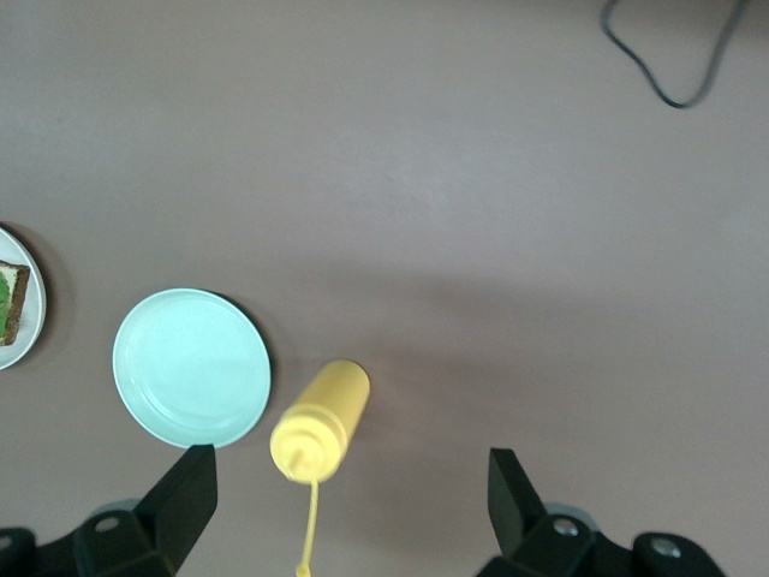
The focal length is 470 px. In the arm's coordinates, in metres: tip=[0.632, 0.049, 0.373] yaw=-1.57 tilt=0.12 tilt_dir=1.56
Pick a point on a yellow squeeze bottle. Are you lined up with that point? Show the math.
Yellow squeeze bottle: pixel (320, 418)
Going straight down, the gripper lands at: (412, 305)
Offset right in the picture ~ -0.071 m
Offset up in the picture ~ -0.074 m
Picture right, in the arm's axes = (cos(yaw), sin(yaw)) = (cos(-1.57), sin(-1.57)) = (0.001, -1.000)
Picture up, in the arm's axes = (-sin(yaw), cos(yaw)) = (1.000, 0.001)
Move = offset right * picture right + offset up * picture up = -0.071 * (0.001, -1.000) + (-0.074) * (1.000, 0.001) = (-0.074, 0.071) m
New position = tip + move = (0.632, 0.049) + (-0.074, 0.071) = (0.558, 0.120) m
Distance to move = sqrt((-0.074)**2 + 0.071**2) = 0.103 m
Lined up (within 0.02 m)? 0.103 >= 0.02, so no
